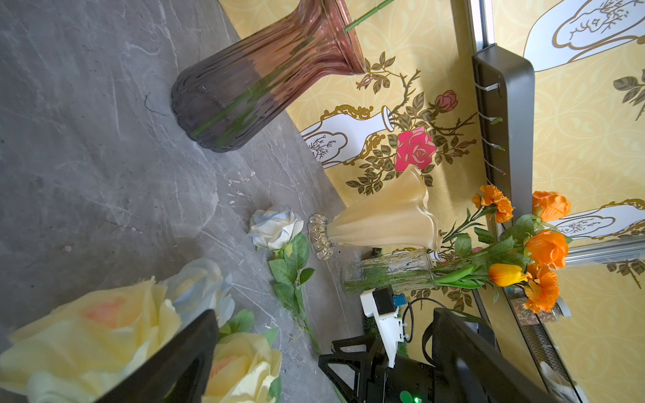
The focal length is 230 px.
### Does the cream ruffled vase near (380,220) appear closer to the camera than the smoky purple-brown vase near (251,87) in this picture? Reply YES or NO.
NO

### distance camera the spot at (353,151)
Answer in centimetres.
61.0 centimetres, roughly.

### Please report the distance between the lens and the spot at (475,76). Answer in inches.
Looks like 16.7 inches.

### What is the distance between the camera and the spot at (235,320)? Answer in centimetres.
19.7 centimetres from the camera.

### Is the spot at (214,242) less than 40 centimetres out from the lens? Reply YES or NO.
YES

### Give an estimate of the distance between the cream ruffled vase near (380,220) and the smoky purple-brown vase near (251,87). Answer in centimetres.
Just about 26.9 centimetres.

